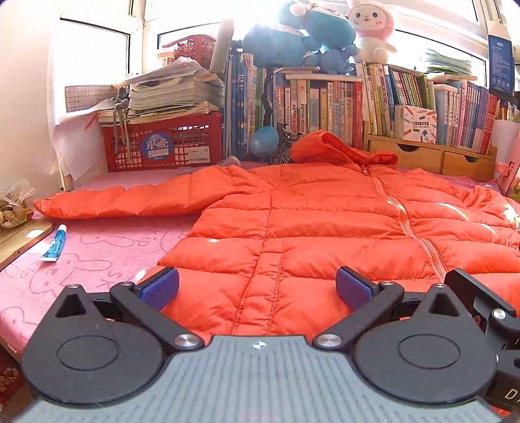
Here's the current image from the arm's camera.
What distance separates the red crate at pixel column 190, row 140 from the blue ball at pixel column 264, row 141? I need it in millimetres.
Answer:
191
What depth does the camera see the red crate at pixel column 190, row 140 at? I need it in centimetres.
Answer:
58.9
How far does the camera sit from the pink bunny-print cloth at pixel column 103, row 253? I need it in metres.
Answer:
0.233
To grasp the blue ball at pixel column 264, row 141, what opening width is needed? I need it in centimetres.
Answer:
8.0
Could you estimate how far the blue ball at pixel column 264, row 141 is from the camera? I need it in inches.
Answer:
22.2
